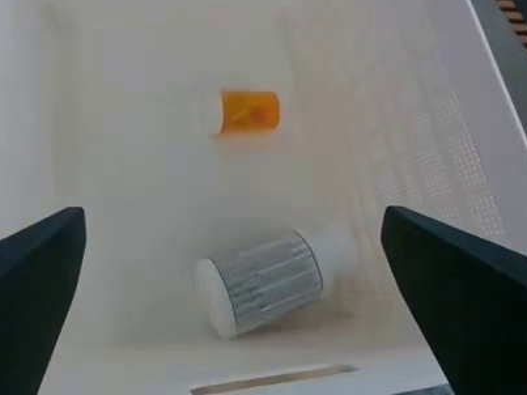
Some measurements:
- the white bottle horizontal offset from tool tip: right 3 cm
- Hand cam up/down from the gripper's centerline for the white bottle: down
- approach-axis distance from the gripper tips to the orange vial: 30 cm
